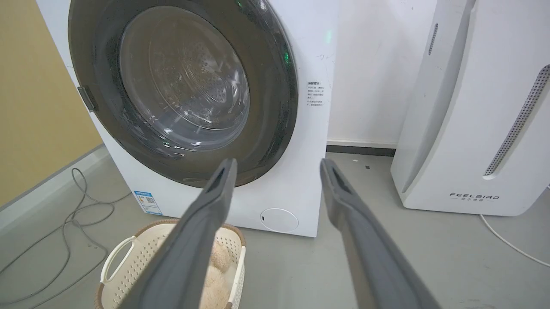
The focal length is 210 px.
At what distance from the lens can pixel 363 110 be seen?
0.900m

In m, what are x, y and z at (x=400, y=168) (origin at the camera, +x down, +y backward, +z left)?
(0.062, -0.775, -0.468)

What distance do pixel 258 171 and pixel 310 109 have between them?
174 mm

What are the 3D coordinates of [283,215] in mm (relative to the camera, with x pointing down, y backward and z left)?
(182, -603, -27)

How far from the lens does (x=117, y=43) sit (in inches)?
16.68

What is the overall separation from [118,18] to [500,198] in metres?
1.093

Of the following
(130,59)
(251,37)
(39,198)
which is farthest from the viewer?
(39,198)

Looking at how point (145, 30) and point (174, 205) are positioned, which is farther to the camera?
point (174, 205)

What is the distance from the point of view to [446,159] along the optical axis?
1.900 ft

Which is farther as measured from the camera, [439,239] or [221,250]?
[439,239]

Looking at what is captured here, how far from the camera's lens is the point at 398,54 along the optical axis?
2.504 ft

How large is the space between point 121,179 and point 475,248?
1378 millimetres

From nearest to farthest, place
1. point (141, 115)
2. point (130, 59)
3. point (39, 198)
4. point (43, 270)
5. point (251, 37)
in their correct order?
point (251, 37) < point (130, 59) < point (141, 115) < point (43, 270) < point (39, 198)

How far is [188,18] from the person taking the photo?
377mm

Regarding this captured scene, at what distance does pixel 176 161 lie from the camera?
1.720ft

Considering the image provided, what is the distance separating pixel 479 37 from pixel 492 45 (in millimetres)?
34

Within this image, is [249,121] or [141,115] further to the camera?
[141,115]

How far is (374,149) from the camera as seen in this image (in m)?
0.989

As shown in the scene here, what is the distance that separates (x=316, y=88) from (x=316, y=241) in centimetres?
48.6

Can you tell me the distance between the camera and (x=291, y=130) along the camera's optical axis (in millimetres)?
395

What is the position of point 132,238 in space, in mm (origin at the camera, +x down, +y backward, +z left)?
(216, -515, 353)

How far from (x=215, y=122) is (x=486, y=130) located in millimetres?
676

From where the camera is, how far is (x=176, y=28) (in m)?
0.406
